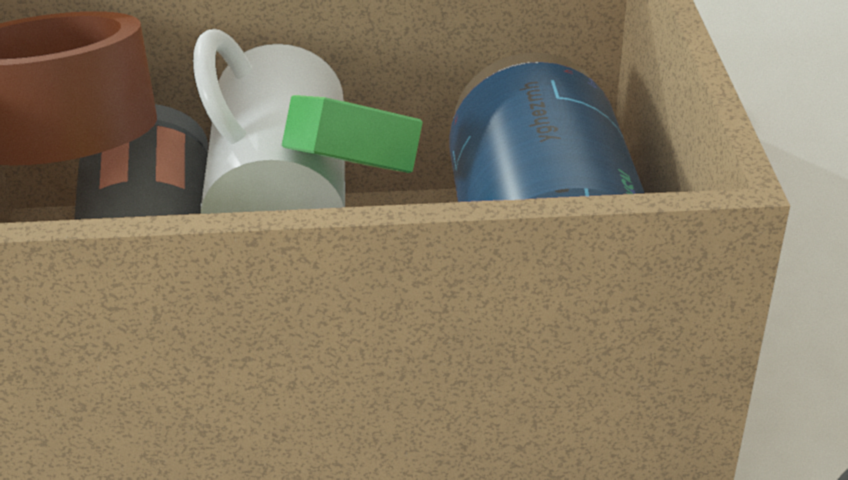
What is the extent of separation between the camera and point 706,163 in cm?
54.6

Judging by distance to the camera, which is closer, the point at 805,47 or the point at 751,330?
the point at 751,330

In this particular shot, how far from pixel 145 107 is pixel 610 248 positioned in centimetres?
25.6

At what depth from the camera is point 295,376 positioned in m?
0.514

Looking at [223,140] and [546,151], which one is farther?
[223,140]

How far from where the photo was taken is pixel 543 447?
549 millimetres

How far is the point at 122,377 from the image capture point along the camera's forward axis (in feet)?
1.669

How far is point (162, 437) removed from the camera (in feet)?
1.743

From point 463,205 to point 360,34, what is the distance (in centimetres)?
24.9

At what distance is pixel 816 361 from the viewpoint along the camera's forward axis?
25.72 inches

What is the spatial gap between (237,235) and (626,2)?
31.8 centimetres

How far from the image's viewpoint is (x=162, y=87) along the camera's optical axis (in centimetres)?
71.3

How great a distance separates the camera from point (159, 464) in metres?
0.541

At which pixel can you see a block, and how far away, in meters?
(351,133), 0.572 meters

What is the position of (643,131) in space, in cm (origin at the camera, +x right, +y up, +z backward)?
(11.5, 5.7, -66.9)

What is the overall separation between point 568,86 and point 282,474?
232 millimetres

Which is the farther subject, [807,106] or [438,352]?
[807,106]

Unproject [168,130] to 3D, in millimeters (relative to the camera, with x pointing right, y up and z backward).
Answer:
(-131, 56, -655)
